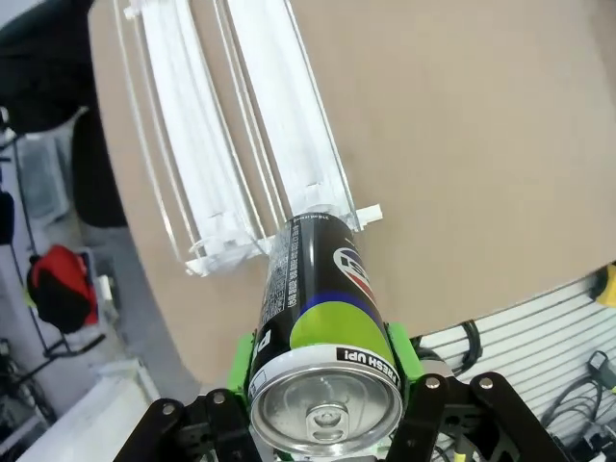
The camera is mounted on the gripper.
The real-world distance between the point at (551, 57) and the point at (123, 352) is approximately 186.0 centimeters.
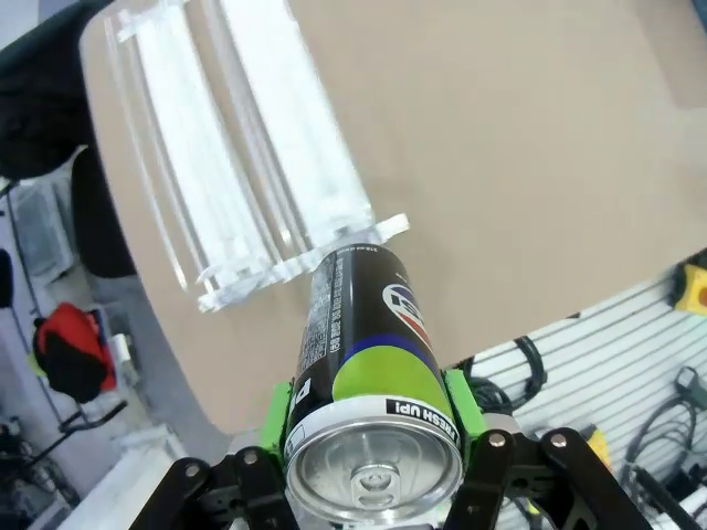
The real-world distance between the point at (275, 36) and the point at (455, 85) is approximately 20.3 centimeters.
